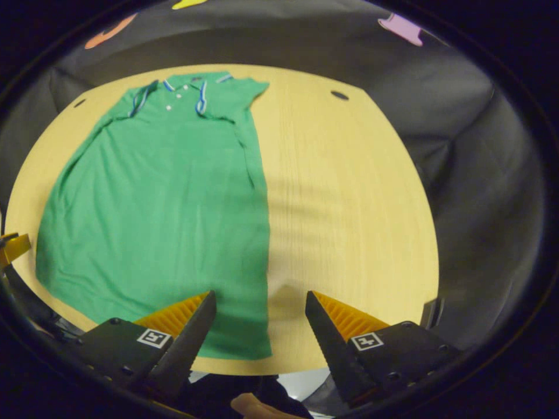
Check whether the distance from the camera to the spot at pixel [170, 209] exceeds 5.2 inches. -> yes
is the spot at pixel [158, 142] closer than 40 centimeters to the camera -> yes
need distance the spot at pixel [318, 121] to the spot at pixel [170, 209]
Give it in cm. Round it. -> 30 centimeters
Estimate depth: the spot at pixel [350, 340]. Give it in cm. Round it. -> 7 centimeters
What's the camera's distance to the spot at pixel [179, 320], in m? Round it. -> 0.08 meters
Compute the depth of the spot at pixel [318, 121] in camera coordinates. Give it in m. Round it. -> 0.31 meters
